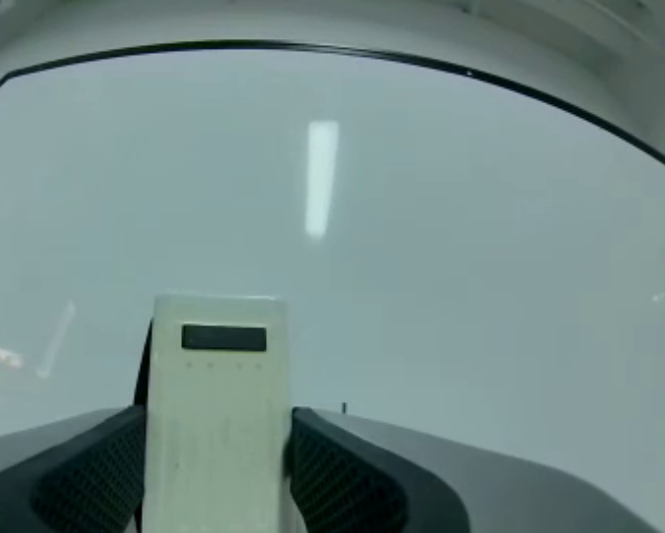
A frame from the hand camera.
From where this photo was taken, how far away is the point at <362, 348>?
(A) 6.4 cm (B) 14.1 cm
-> B
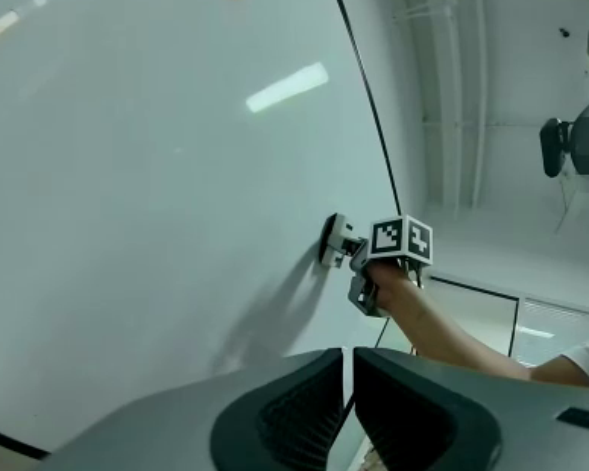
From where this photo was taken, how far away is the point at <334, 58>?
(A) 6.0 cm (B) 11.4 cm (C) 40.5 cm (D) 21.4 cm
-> C
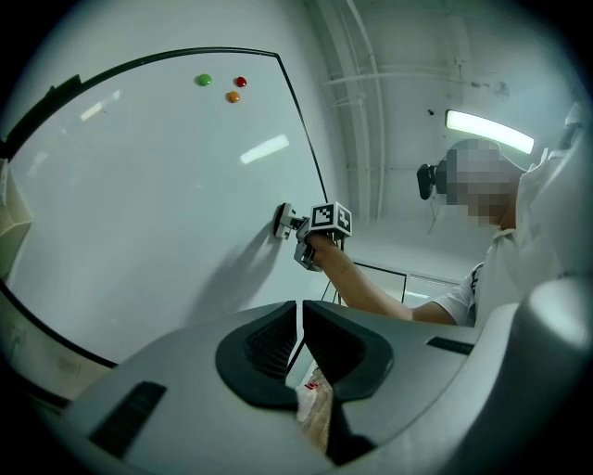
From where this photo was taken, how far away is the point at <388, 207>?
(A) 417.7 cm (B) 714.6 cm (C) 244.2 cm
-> C
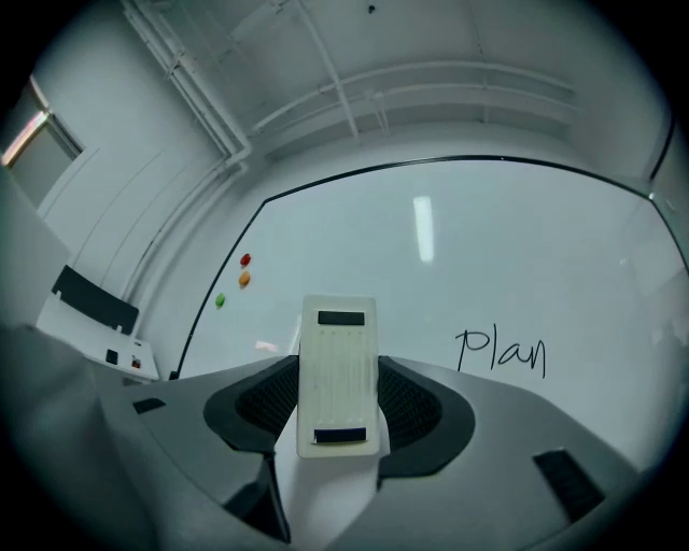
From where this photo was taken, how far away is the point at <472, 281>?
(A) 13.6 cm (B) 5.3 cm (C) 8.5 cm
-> A
